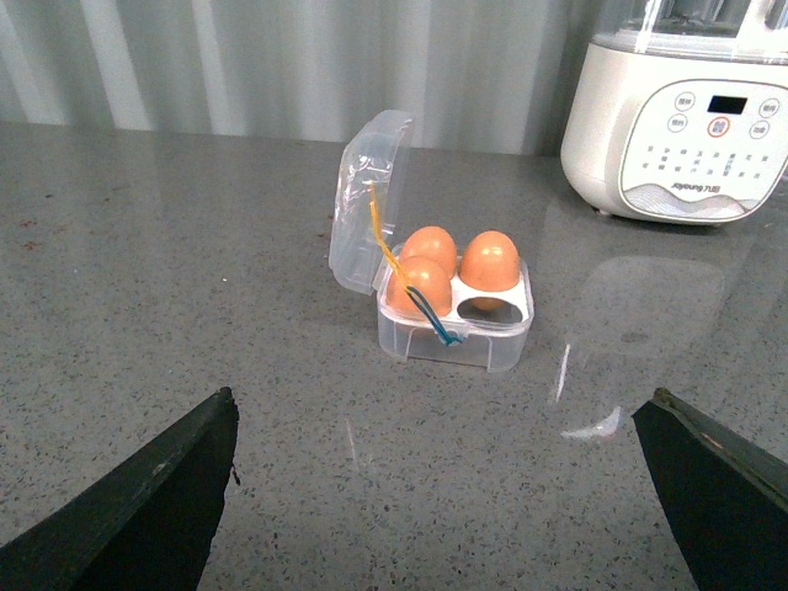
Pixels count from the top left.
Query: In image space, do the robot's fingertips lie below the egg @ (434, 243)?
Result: Yes
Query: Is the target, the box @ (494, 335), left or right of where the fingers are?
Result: Right
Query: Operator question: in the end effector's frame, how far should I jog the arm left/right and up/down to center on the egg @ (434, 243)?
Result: 1.9 cm right, then 6.1 cm down
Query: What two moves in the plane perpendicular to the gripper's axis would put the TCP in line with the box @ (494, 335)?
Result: 5.2 cm right, then 9.3 cm down
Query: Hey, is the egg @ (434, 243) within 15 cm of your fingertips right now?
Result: No
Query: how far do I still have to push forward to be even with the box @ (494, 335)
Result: 16.6 cm
